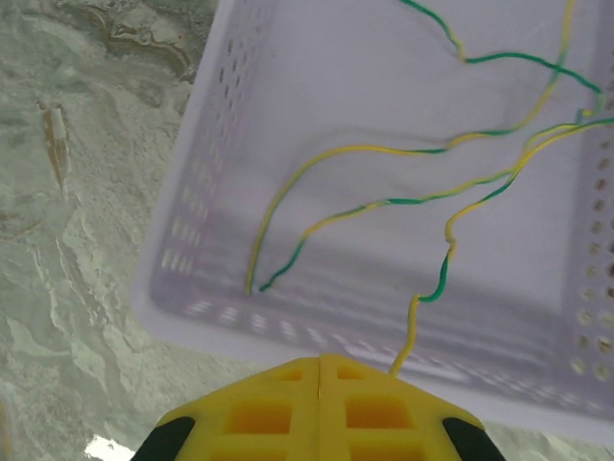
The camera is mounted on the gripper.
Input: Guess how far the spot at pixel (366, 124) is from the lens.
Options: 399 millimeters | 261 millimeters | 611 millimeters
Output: 261 millimeters
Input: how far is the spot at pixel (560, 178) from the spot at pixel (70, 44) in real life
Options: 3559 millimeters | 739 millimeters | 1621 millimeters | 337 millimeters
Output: 337 millimeters
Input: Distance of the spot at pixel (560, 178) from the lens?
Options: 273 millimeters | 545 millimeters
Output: 273 millimeters
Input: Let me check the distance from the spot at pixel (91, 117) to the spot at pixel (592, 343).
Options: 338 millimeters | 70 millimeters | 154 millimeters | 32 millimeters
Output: 338 millimeters
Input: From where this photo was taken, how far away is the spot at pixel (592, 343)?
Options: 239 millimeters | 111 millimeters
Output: 239 millimeters
